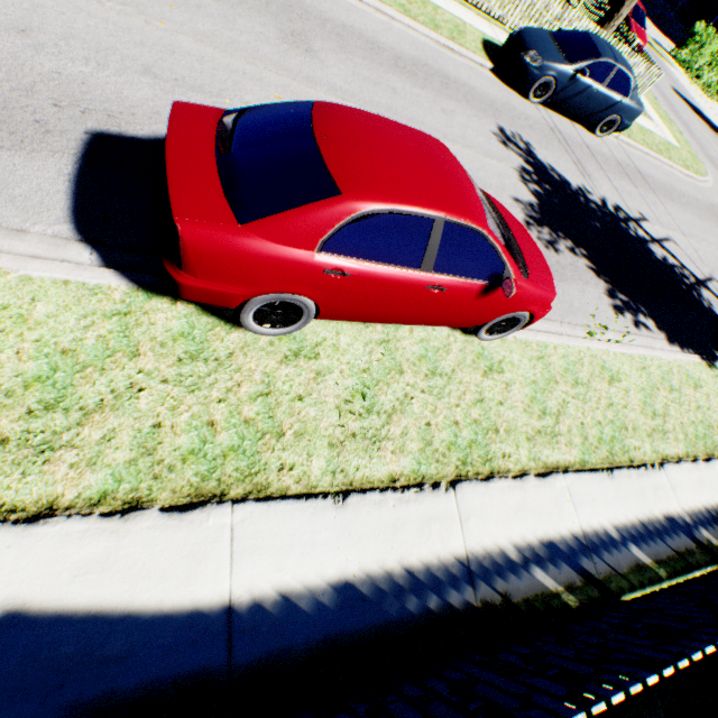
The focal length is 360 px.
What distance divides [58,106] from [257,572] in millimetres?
5222

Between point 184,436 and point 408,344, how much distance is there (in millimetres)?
2650

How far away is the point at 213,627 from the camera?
2551mm

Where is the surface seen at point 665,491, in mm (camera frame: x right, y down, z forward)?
(4524, 1960, 5293)

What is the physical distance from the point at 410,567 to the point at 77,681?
8.03ft

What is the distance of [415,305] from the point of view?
3.76 m

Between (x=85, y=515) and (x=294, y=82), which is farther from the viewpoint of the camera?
(x=294, y=82)

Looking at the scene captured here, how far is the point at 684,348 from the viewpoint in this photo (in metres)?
7.85

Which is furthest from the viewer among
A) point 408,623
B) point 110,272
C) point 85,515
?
point 110,272

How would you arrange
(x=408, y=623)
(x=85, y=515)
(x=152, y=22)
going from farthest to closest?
1. (x=152, y=22)
2. (x=408, y=623)
3. (x=85, y=515)

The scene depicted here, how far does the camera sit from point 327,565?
9.90ft

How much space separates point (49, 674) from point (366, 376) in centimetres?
313

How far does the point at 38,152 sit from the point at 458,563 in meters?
5.86

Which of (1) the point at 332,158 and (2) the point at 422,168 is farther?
(2) the point at 422,168

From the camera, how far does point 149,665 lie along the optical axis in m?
2.34

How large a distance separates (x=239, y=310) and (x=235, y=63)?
15.6 ft

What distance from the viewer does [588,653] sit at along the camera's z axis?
296 centimetres

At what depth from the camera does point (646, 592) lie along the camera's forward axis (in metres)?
4.33

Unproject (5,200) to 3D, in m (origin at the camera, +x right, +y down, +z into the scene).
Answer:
(-3.25, -1.46, 3.30)

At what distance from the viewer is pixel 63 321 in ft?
9.75

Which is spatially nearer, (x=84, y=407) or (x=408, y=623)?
(x=84, y=407)

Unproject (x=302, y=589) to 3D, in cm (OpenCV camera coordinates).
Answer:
(-45, 185, 287)

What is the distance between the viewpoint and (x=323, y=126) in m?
3.05
